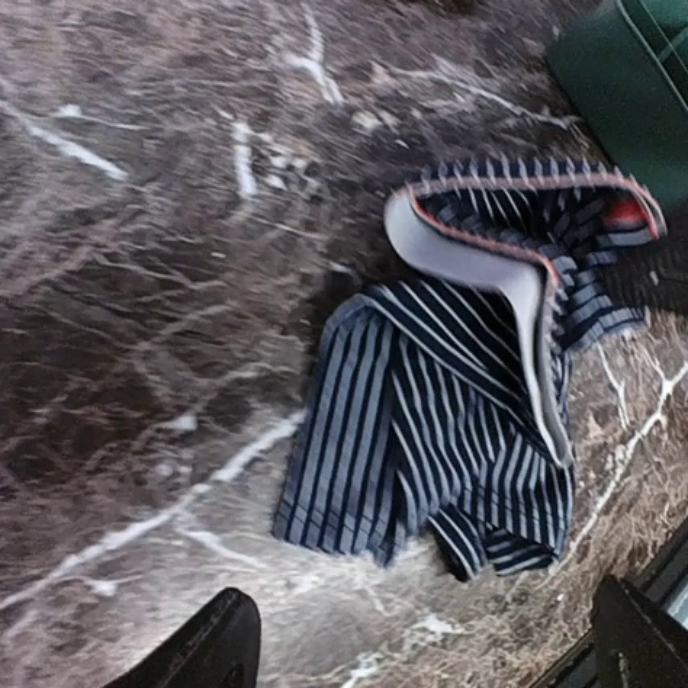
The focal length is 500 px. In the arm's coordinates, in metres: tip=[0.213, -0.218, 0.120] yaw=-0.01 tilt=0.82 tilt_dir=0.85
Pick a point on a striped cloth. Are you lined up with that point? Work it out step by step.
Striped cloth: pixel (423, 436)
Going straight down, the gripper lands at: (266, 529)
Offset right in the picture ≈ 0.064 m
Offset up in the picture ≈ 0.038 m
Picture right, in the arm's axes = (cos(yaw), sin(yaw)) = (cos(-0.01), sin(-0.01)) = (1.000, -0.010)
Picture up, in the arm's axes = (-sin(yaw), cos(yaw)) = (0.010, 1.000)
Move = offset right × picture right + offset up × picture up = 0.064 × (1.000, -0.010) + 0.038 × (0.010, 1.000) = (0.064, 0.037) m
Target = tip + move = (0.213, -0.218) + (0.064, 0.037) = (0.277, -0.181) m
Length of the move = √(0.064² + 0.037²) = 0.074 m
Lined up (within 0.02 m)? 0.074 ≥ 0.02, so no
